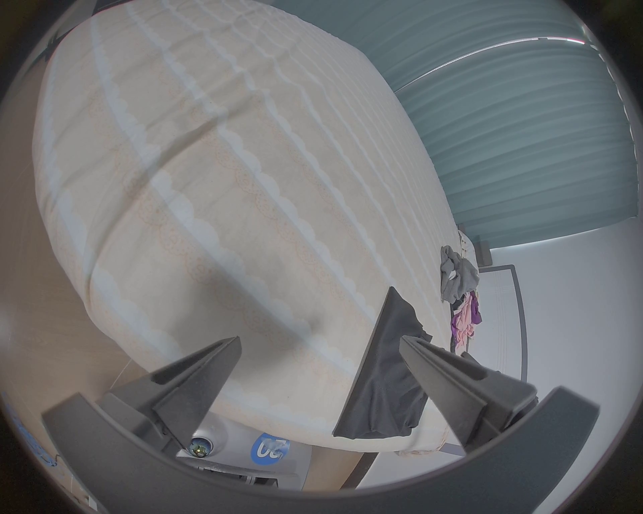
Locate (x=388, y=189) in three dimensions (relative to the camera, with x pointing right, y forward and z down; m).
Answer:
(0.137, 0.326, -0.137)

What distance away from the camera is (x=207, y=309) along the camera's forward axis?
10.6cm

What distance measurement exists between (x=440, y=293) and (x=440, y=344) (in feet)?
0.580

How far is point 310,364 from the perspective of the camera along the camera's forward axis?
0.504ft

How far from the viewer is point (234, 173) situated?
0.431 ft

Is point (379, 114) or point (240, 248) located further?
point (379, 114)

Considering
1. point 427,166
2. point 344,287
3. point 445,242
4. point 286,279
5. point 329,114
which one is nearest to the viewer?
point 286,279

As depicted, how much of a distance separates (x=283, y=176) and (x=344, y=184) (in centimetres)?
9.9

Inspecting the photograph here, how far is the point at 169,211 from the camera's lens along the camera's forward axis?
0.314 ft

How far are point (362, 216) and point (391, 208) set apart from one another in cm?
11.2

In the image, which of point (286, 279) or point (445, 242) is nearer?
point (286, 279)

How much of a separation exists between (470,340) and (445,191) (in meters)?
1.241

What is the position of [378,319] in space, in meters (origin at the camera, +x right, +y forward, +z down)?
(0.083, 0.237, 0.090)

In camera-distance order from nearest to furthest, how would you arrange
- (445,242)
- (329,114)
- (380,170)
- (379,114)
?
(329,114) < (380,170) < (379,114) < (445,242)

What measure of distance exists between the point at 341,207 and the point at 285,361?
18.5 centimetres

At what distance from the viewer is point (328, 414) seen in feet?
0.513

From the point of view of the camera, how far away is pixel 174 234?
9.7 cm

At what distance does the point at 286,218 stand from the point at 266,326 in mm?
98

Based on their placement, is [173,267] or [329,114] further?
[329,114]

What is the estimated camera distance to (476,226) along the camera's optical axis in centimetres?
136.1

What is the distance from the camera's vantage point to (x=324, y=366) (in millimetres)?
164

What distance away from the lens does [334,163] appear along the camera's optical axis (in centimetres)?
22.4

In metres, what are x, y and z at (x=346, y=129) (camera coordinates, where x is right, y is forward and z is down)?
(0.045, 0.266, -0.230)
